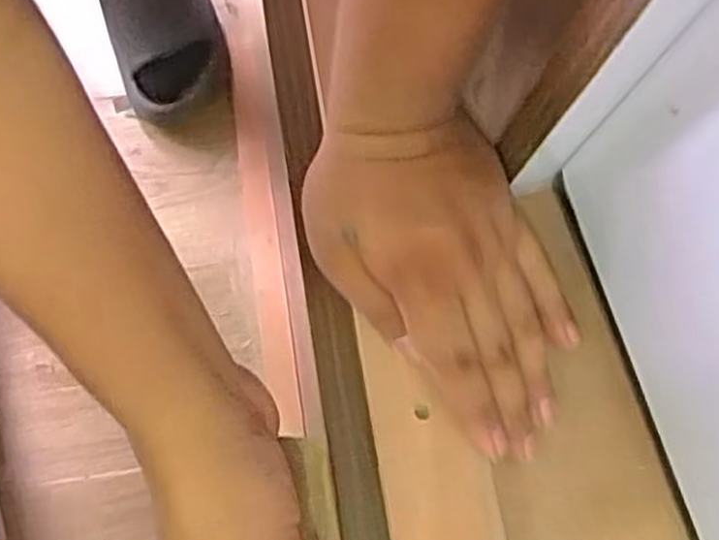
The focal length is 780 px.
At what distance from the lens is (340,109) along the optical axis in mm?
336

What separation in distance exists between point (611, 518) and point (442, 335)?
0.121 metres

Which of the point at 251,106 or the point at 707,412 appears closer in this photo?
the point at 707,412

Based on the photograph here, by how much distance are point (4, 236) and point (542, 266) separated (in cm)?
23.4

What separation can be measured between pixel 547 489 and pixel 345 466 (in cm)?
9.4

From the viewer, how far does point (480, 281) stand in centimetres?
33.6

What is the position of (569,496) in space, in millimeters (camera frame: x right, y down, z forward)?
(97, 105, 356)

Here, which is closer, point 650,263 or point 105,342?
point 105,342

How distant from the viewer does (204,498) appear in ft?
0.976

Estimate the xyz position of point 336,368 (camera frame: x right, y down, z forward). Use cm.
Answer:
(-1.1, 4.8, 37.3)

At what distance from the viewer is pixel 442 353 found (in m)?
0.329

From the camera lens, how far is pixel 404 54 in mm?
309

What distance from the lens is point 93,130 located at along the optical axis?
28.7cm

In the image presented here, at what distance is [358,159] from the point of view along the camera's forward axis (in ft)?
1.093

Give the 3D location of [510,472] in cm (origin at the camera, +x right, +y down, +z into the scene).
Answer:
(7.0, 9.4, 35.8)

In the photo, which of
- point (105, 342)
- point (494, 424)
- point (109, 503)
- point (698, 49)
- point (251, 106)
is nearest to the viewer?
point (698, 49)

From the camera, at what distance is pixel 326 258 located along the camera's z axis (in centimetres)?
34.5

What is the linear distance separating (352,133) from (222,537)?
17.5 cm

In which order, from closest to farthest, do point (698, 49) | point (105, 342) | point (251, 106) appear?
point (698, 49) < point (105, 342) < point (251, 106)

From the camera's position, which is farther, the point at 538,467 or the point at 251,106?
the point at 251,106

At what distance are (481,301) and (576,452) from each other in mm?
89

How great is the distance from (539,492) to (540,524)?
0.014 metres

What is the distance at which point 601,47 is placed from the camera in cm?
26.0
